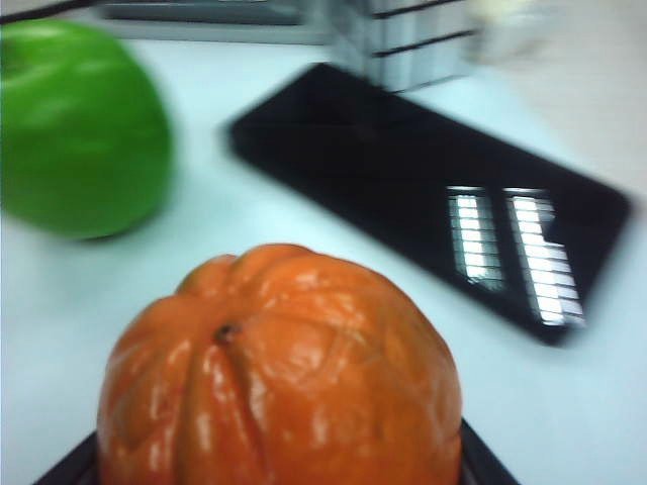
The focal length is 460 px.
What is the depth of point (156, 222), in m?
0.196
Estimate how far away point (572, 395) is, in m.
0.146
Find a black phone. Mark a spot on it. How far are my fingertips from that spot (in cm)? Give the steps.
Where the fingertips would meet: at (286, 419), depth ≈ 9.6 cm
Black phone: at (435, 197), depth ≈ 18.5 cm
Forward = object depth - fingertip depth = 18.5 - 9.6 = 8.9 cm
Right of the fingertips ≈ 5.2 cm
Down from the fingertips ≈ -5.5 cm
Total distance = √(forward² + right² + down²) = √(8.9² + 5.2² + (-5.5)²) = 11.7 cm
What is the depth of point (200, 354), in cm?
7.7
